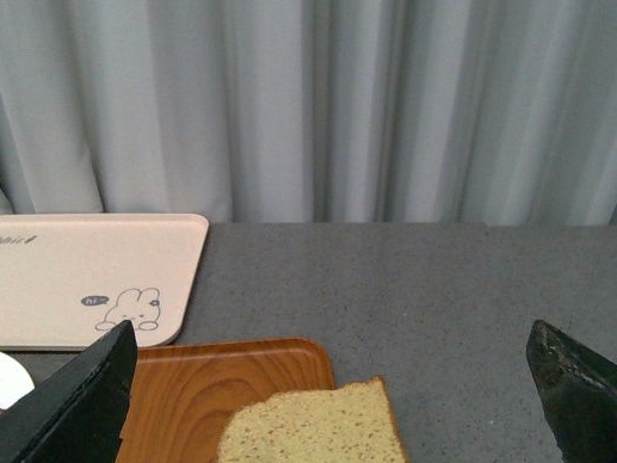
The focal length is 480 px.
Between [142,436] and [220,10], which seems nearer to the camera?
[142,436]

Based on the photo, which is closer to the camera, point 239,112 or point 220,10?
point 220,10

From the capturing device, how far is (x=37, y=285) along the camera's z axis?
0.560 m

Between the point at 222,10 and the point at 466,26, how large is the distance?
0.298 m

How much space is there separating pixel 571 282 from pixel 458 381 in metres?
0.241

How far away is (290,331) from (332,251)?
16.8 centimetres

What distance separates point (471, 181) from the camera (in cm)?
72.6

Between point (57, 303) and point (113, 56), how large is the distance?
30.3cm

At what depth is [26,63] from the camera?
0.550 m

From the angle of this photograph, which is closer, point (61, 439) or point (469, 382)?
point (61, 439)

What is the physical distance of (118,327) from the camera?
0.093 m

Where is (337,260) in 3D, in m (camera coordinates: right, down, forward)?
(0.037, 0.038, 0.627)

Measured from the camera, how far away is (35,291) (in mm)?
551

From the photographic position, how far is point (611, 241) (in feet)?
2.224

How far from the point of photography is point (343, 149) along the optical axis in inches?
26.70

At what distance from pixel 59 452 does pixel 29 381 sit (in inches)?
15.69

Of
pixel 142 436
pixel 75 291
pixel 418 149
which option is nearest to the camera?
pixel 142 436

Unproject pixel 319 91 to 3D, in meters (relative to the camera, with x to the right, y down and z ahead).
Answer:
(0.014, -0.187, 0.634)

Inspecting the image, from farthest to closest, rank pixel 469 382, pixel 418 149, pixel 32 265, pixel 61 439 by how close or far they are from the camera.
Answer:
pixel 418 149, pixel 32 265, pixel 469 382, pixel 61 439

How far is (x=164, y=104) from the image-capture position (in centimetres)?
59.2

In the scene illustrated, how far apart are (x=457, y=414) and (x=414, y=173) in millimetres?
368

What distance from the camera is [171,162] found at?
64.0cm

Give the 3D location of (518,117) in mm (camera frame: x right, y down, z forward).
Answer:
(285, -155, 657)
